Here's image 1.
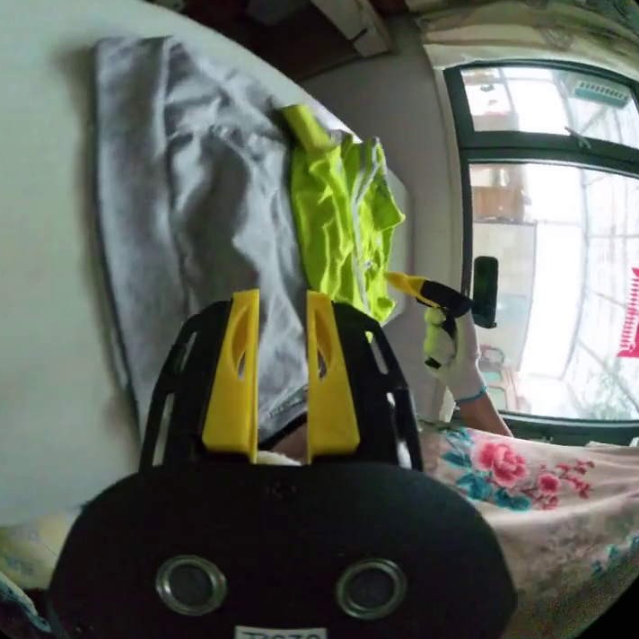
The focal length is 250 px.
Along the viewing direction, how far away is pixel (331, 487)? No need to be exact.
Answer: 2 in
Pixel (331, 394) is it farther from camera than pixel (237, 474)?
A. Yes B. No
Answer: A
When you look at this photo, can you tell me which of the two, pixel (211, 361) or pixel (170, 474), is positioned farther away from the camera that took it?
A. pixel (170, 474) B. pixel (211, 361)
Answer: B
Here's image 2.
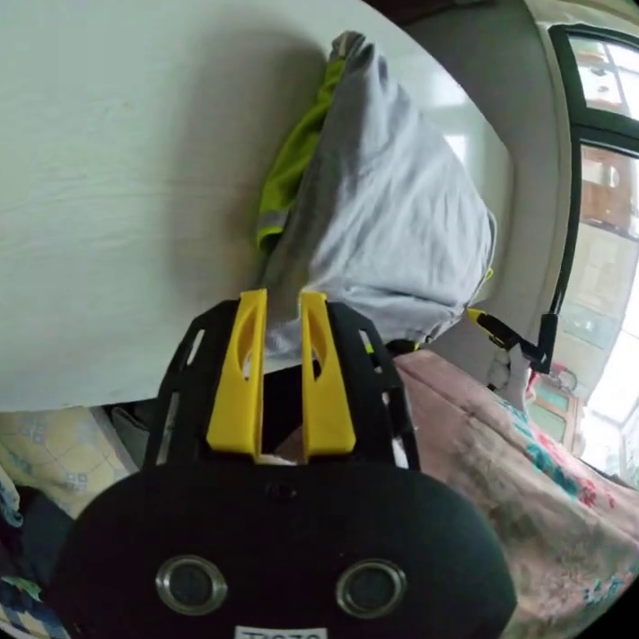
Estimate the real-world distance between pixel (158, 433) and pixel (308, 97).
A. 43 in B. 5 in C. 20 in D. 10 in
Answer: D
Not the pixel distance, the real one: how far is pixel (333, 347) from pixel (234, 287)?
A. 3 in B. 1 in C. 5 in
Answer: C
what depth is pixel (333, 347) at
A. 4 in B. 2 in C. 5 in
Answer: A
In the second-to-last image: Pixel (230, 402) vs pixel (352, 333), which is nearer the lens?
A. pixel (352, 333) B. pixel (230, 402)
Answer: B
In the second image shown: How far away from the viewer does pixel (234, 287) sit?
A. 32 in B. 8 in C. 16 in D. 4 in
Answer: B
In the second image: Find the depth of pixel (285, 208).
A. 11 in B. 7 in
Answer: B
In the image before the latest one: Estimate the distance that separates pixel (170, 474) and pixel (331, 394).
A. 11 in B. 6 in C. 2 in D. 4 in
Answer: C
